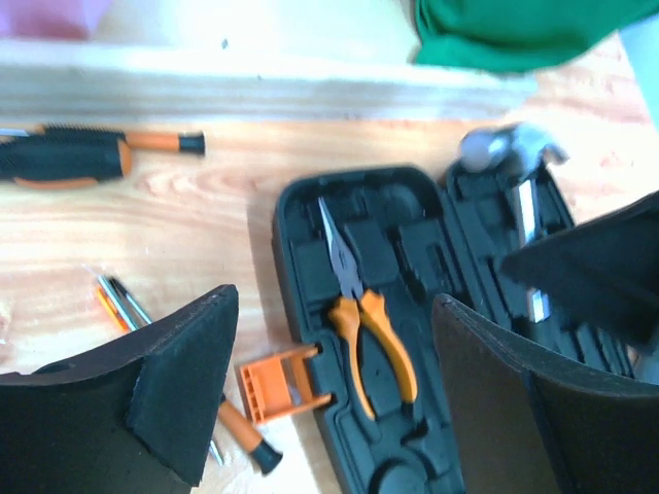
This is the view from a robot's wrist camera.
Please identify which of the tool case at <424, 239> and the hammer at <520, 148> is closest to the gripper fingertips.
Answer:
the hammer
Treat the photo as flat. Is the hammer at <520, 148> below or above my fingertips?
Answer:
above
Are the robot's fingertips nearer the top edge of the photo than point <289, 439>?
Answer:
yes
